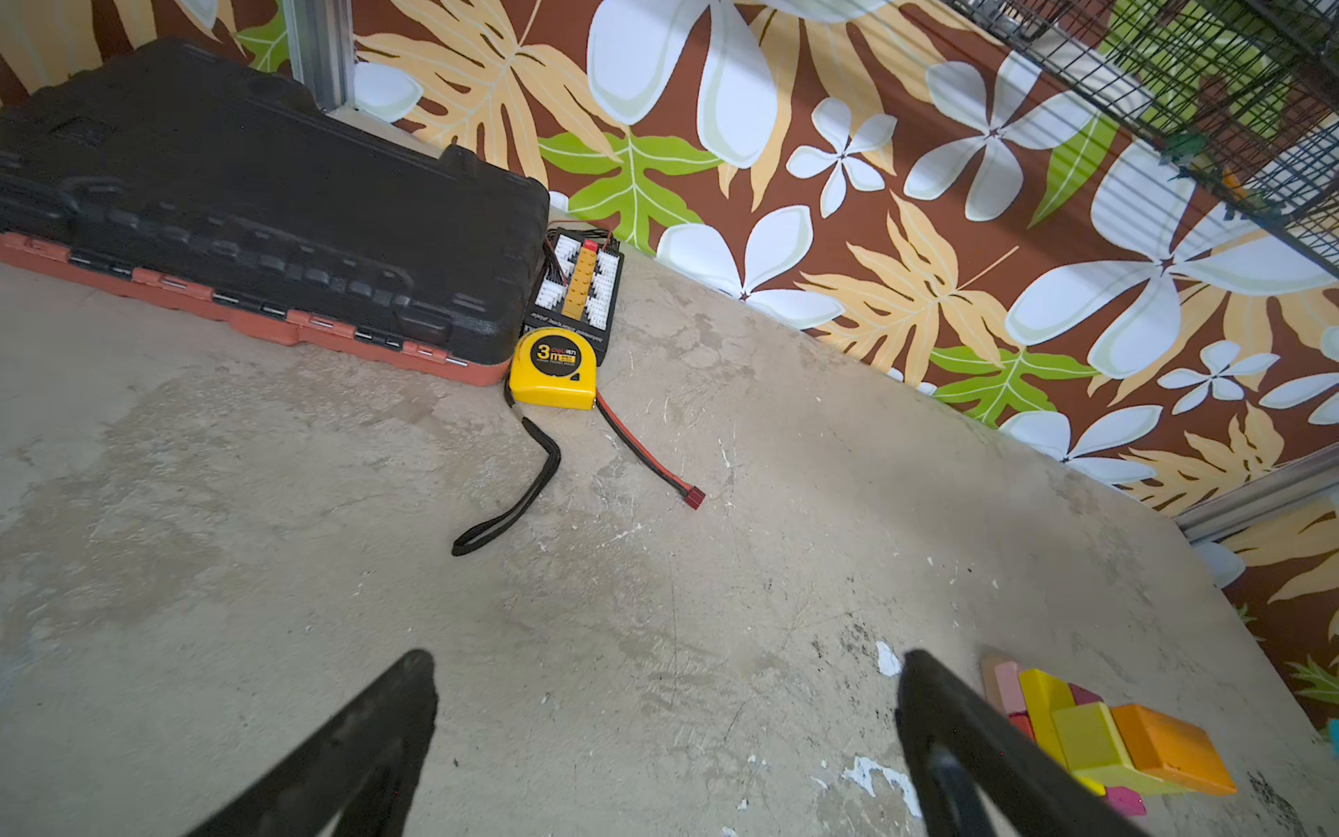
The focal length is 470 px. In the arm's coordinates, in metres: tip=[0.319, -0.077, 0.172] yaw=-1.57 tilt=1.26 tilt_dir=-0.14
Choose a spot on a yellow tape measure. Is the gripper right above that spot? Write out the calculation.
Yellow tape measure: at (555, 356)
Where the gripper would land: (511, 797)
Error right in the picture: about -0.025 m, after correcting for the viewing angle (in raw pixels, the point is right of the landing spot)
Error up in the picture: about 0.225 m
Picture right, in the arm's axes = (cos(yaw), sin(yaw)) = (cos(-1.57), sin(-1.57)) = (0.001, -1.000)
Picture up, in the arm's axes = (-sin(yaw), cos(yaw)) = (1.000, 0.001)
Move = error right * picture right + error up * picture up = -0.025 * (0.001, -1.000) + 0.225 * (1.000, 0.001) = (0.225, 0.025) m
Target = tip + move = (0.319, -0.077) + (0.225, 0.025) = (0.544, -0.052) m
Distance to move = sqrt(0.225^2 + 0.025^2) = 0.226 m
Lined up (within 0.02 m)? 0.226 >= 0.02, so no
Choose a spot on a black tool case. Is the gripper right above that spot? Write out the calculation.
Black tool case: at (188, 193)
Where the gripper would land: (511, 797)
Error right in the picture: about -0.228 m
Error up in the picture: about 0.223 m
Picture right, in the arm's axes = (cos(yaw), sin(yaw)) = (cos(-1.57), sin(-1.57)) = (0.001, -1.000)
Picture up, in the arm's axes = (-sin(yaw), cos(yaw)) = (1.000, 0.001)
Move = error right * picture right + error up * picture up = -0.228 * (0.001, -1.000) + 0.223 * (1.000, 0.001) = (0.223, 0.228) m
Target = tip + move = (0.319, -0.077) + (0.223, 0.228) = (0.542, 0.151) m
Distance to move = sqrt(0.223^2 + 0.228^2) = 0.319 m
Lined up (within 0.02 m)? 0.319 >= 0.02, so no
